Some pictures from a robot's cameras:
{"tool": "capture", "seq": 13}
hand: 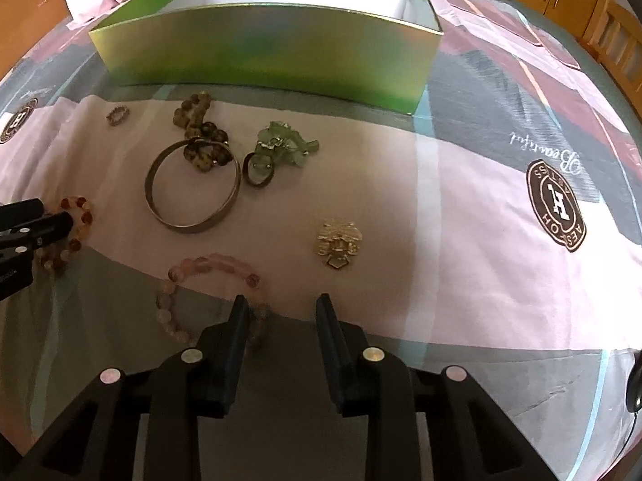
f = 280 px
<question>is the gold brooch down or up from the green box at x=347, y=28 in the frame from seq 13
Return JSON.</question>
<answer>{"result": "down"}</answer>
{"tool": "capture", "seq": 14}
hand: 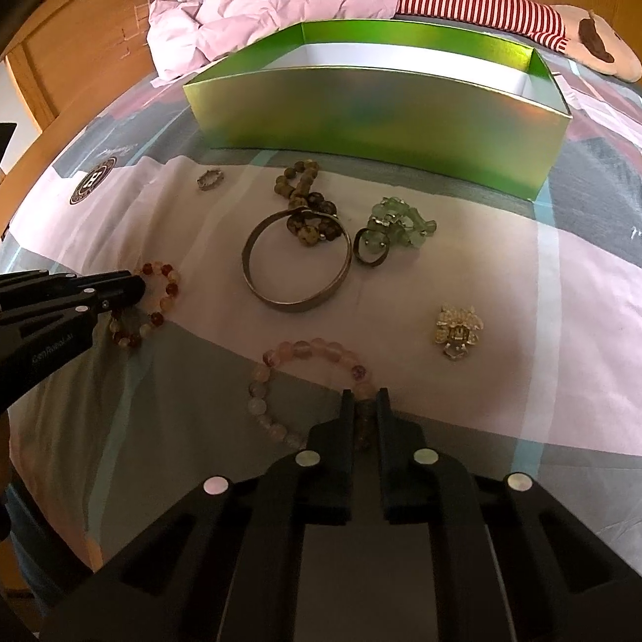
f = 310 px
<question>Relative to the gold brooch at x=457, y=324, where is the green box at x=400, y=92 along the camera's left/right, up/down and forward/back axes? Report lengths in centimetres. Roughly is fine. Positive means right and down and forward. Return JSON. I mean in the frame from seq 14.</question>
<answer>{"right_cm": -2, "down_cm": -13, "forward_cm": 1}</answer>
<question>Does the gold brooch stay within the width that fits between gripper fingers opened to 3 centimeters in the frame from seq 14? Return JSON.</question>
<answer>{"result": true}</answer>
